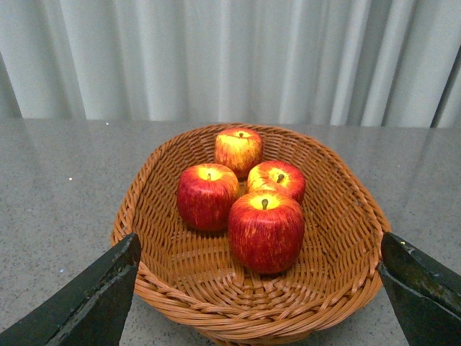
**From the wrist camera view, is the apple basket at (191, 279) on the gripper's left side?**
yep

**Still short of the apple basket after the jaws advance 23 centimetres straight ahead?**
nope

**What vertical jog, in the gripper's frame, puts the fingertips in line with the apple basket? (in cm)**
down: 14.0 centimetres

